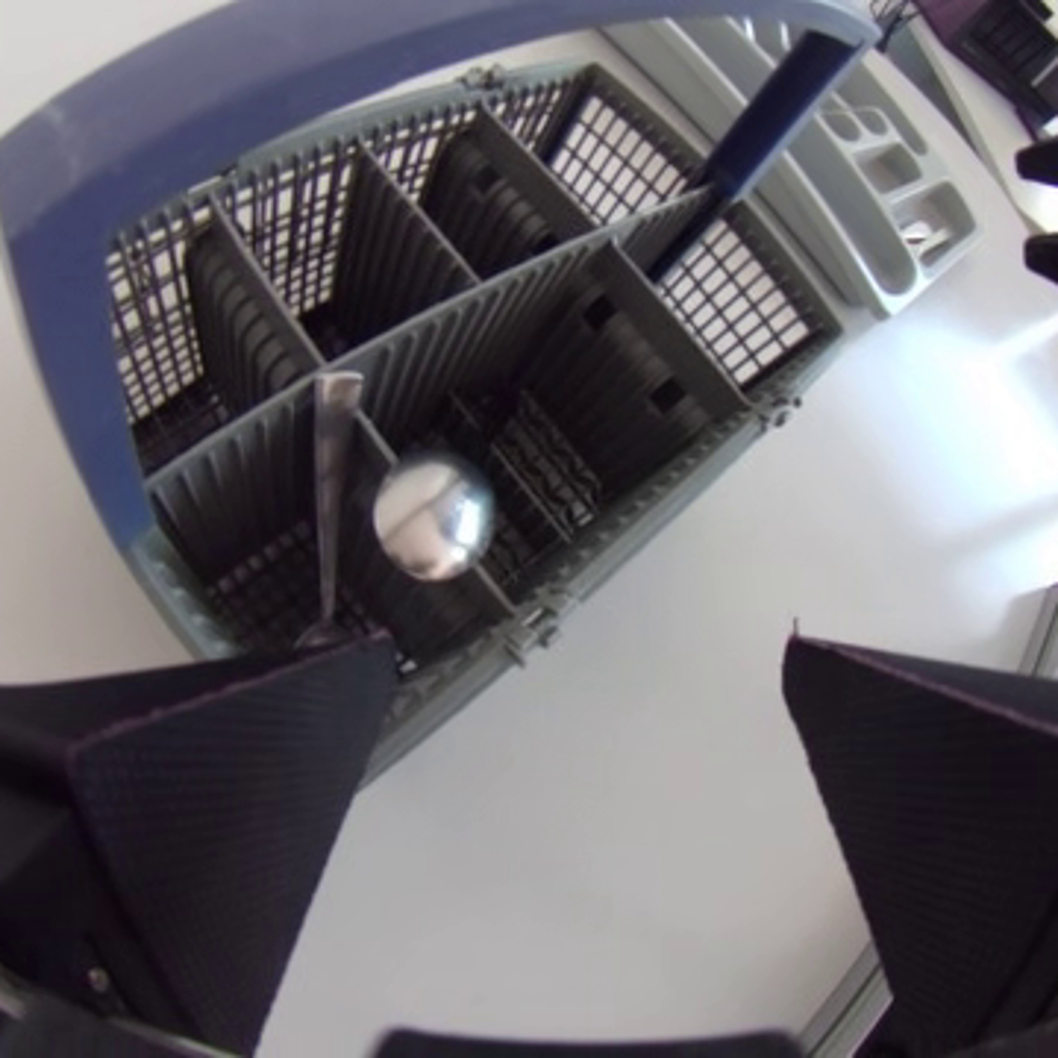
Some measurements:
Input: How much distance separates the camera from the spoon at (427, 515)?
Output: Maybe 14.5cm.
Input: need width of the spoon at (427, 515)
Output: I'd put it at 2.9cm.
